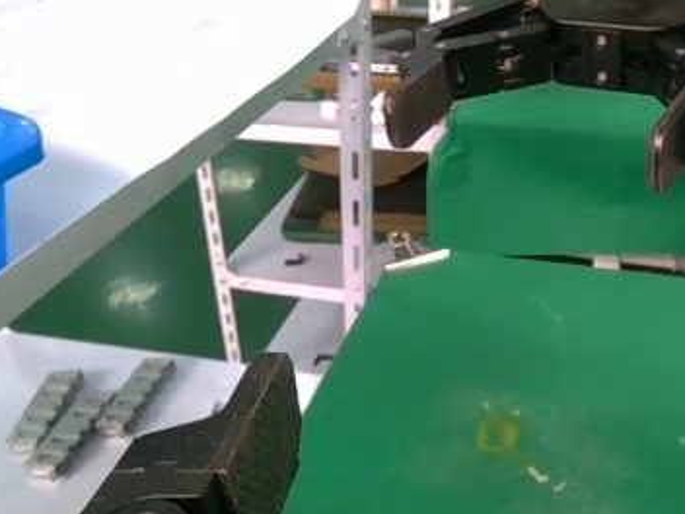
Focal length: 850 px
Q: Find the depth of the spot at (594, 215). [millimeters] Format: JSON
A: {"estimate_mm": 1399}
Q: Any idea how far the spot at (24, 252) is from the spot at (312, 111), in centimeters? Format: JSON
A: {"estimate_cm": 132.7}
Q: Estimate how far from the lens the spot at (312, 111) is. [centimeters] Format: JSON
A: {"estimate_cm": 168.3}
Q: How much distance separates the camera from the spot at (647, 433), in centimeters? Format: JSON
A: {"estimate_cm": 66.8}
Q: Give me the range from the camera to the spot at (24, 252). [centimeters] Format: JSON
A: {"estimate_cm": 38.8}
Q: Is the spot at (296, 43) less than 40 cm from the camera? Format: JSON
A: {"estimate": false}
